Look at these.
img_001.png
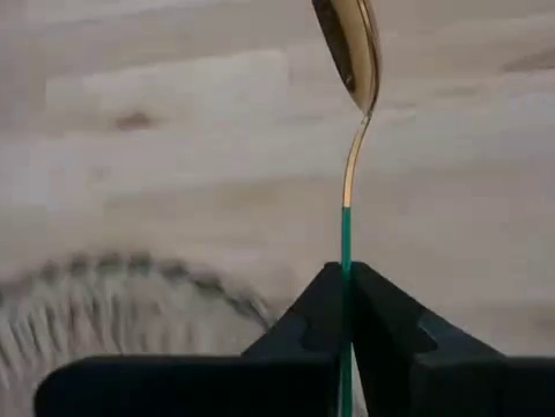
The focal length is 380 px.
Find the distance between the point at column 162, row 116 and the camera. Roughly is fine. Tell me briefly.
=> Maybe 27 centimetres.
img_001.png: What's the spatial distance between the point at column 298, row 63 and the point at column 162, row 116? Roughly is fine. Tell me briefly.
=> roughly 10 centimetres
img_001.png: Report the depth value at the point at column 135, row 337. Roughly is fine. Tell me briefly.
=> About 26 centimetres from the camera.
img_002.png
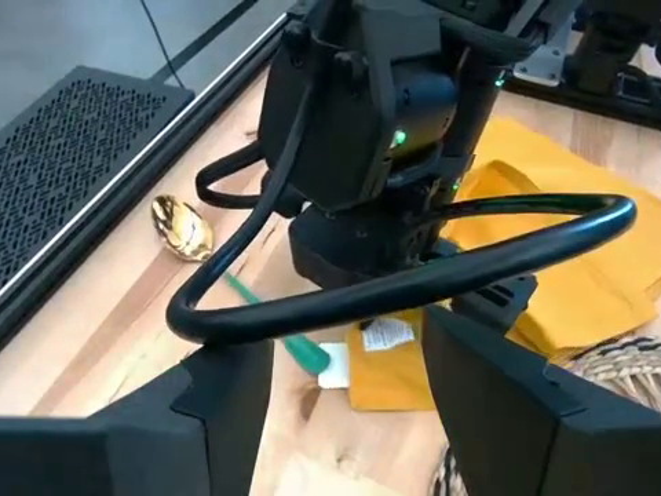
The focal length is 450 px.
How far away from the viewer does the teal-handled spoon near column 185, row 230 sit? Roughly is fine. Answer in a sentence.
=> The camera is 37 centimetres from the teal-handled spoon near column 185, row 230.
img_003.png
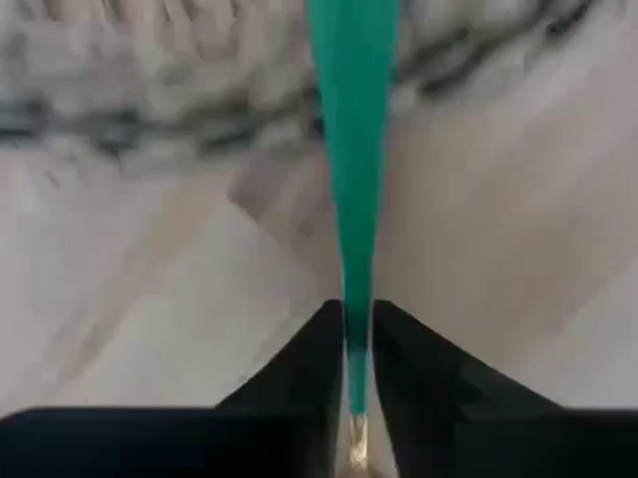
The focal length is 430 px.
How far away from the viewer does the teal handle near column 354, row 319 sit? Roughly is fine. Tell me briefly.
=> Depth: 11 centimetres.
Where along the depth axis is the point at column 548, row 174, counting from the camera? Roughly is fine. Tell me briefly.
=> I'd say 10 centimetres.
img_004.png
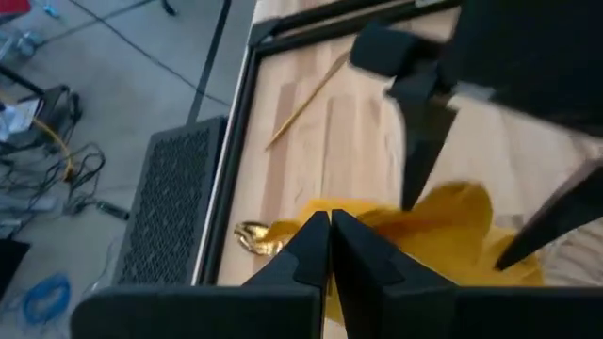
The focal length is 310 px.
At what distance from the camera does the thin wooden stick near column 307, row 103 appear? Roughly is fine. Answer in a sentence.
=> The thin wooden stick near column 307, row 103 sits about 48 centimetres away.
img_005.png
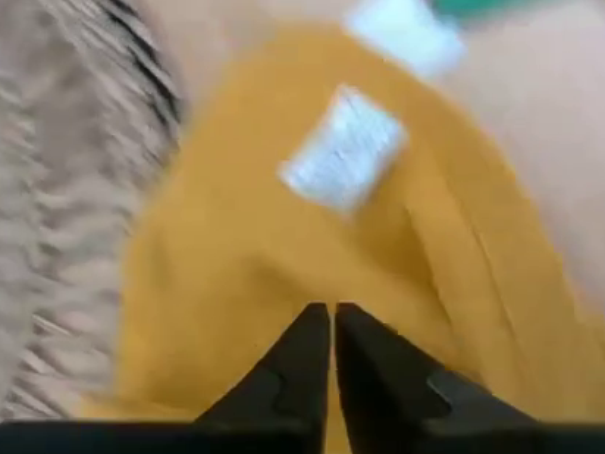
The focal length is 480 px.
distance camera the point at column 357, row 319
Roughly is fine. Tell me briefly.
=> Estimated at 9 centimetres.
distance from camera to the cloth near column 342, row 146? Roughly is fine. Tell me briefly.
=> About 15 centimetres.
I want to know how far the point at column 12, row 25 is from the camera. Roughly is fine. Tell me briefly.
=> Somewhere near 20 centimetres.
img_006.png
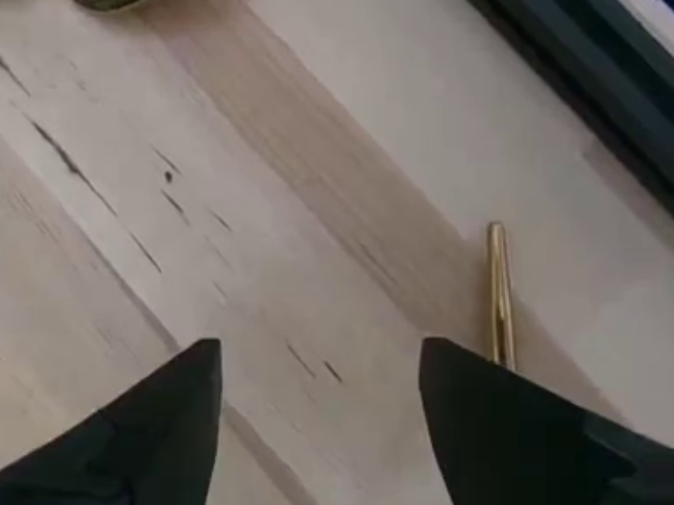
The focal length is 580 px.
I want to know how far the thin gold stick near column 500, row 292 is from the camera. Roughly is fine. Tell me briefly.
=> About 18 centimetres.
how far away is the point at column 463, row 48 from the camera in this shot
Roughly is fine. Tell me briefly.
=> Close to 19 centimetres.
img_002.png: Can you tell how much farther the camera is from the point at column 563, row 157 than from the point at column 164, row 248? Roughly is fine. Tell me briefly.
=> Depth difference is 9 centimetres.
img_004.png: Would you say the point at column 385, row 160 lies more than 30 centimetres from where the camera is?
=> yep
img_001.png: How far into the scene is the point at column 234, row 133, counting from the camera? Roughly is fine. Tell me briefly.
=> It's 26 centimetres away.
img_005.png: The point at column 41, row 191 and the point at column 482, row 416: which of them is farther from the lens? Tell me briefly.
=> That would be the point at column 41, row 191.
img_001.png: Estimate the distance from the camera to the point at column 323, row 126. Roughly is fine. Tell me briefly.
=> The depth is 24 centimetres.
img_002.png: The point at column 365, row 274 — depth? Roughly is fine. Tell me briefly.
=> It's 22 centimetres away.
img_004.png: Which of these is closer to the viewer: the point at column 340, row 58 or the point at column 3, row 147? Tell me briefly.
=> The point at column 340, row 58.
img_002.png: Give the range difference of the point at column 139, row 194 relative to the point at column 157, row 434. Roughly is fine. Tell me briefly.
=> Roughly 37 centimetres farther from the camera.
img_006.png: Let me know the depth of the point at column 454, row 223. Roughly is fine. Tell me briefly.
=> Somewhere near 18 centimetres.
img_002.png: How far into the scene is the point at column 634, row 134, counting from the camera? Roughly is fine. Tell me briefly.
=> About 50 centimetres.
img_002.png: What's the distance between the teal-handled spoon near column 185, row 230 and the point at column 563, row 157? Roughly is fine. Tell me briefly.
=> approx 38 centimetres
